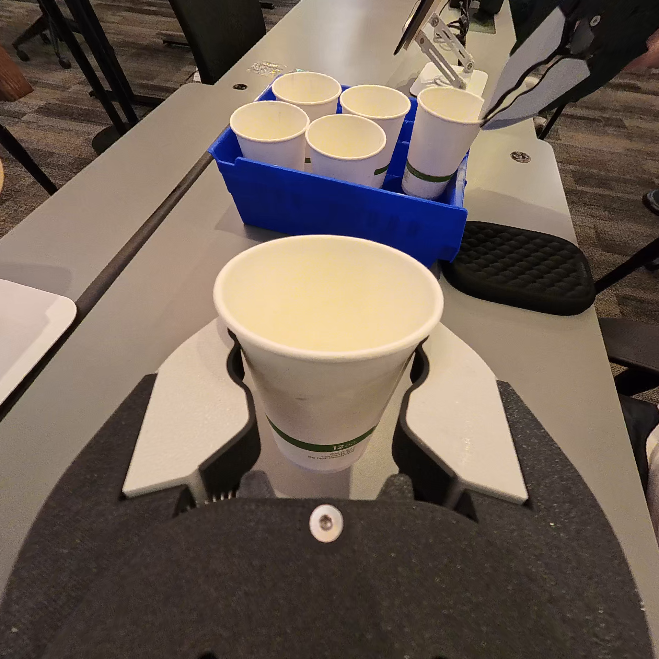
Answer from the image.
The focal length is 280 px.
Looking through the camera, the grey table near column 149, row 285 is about 33.3 centimeters away.
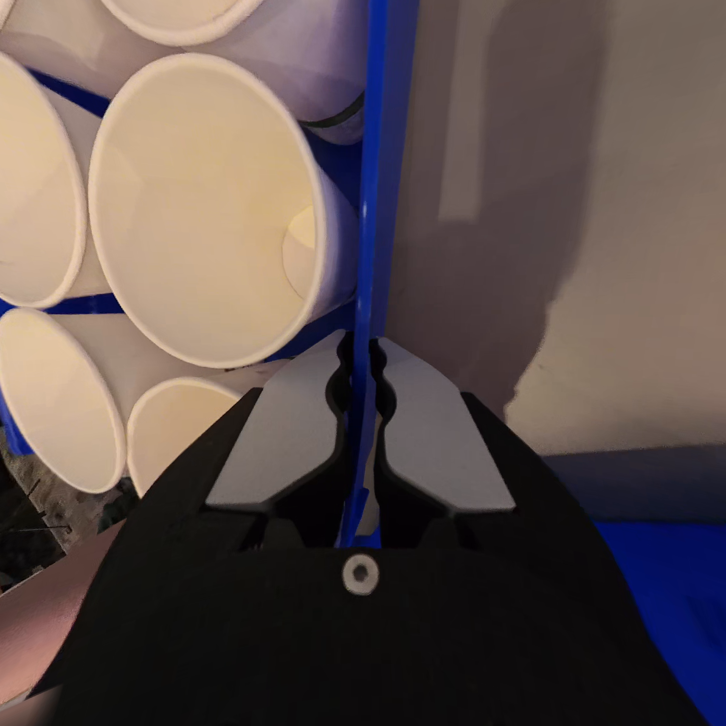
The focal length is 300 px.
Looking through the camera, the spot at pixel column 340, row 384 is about 10.4 centimeters away.
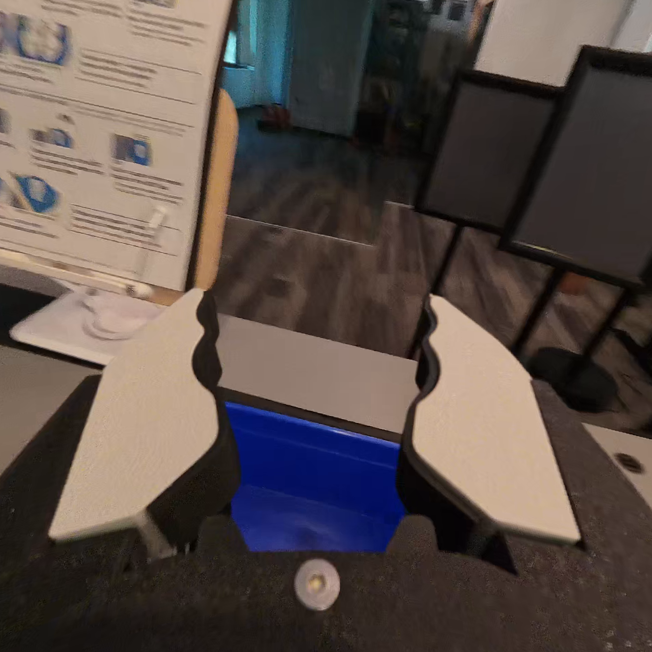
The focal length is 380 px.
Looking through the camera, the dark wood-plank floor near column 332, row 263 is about 251.4 centimeters away.
